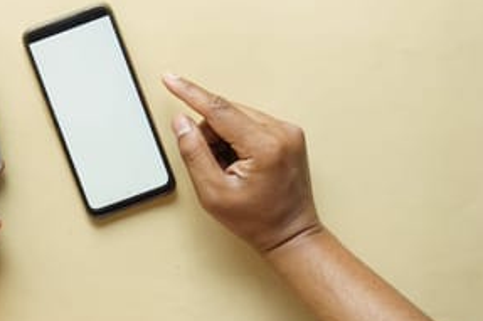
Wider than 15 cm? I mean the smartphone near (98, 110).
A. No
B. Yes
A
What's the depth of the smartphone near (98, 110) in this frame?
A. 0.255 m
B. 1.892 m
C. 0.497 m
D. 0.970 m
D
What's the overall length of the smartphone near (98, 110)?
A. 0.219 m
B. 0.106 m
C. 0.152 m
C
